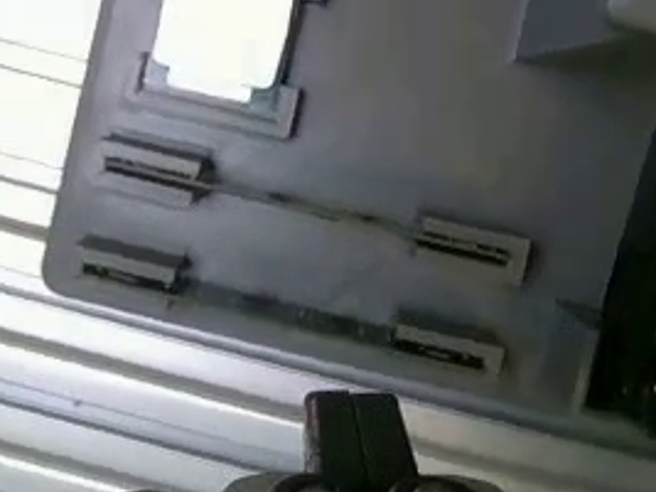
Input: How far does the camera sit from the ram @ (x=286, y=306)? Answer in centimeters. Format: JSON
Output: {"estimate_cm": 34.2}
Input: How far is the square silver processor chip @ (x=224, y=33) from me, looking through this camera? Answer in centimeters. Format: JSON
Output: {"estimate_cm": 31.6}
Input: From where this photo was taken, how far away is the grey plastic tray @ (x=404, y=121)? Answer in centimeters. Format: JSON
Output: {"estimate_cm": 33.3}
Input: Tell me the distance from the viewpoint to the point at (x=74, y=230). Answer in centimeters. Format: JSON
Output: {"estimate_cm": 34.0}
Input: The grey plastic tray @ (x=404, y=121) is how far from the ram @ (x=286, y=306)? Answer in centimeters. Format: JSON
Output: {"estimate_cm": 7.6}
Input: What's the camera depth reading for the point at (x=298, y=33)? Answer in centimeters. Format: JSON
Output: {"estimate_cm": 32.9}
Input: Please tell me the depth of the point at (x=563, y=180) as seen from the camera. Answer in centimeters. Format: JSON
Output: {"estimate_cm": 33.5}
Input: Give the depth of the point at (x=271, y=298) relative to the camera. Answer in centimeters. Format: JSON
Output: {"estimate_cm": 34.2}
